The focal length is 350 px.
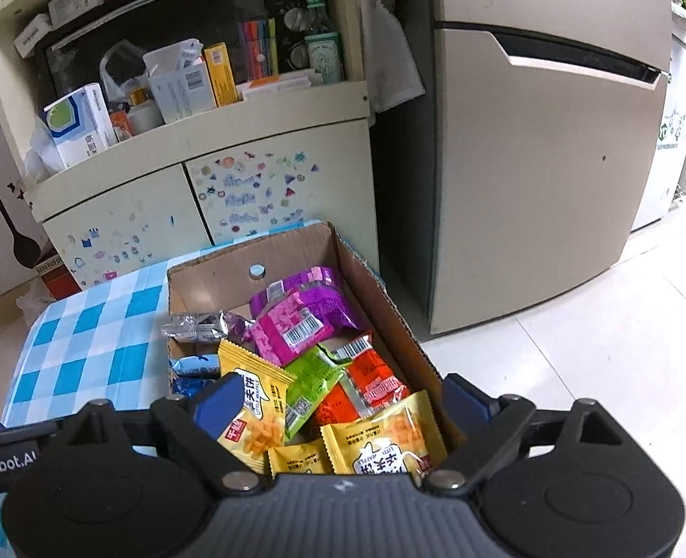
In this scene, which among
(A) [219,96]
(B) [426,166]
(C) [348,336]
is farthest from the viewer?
(B) [426,166]

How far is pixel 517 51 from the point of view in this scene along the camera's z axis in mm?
342

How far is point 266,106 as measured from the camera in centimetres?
41.4

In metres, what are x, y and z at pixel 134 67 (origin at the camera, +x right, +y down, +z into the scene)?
(-0.319, -0.330, 0.397)

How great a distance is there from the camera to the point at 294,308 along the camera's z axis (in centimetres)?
31.2

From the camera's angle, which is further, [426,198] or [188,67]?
[426,198]

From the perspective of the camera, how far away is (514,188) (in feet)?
1.565

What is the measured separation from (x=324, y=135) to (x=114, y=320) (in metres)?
0.394

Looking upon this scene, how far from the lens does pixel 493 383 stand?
603 mm

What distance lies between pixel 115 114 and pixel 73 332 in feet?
1.067

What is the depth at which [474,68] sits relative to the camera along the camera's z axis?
34.5cm

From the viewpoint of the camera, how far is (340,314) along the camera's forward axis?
32.5cm

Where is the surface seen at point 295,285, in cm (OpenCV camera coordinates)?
(-4.8, 0.6, 35.6)

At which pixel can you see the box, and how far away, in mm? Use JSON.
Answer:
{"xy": [395, 327], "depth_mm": 295}

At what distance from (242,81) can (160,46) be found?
154 millimetres

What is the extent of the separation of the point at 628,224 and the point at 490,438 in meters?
0.889

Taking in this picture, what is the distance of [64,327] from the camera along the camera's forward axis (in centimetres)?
42.4

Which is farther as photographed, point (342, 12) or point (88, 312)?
point (88, 312)
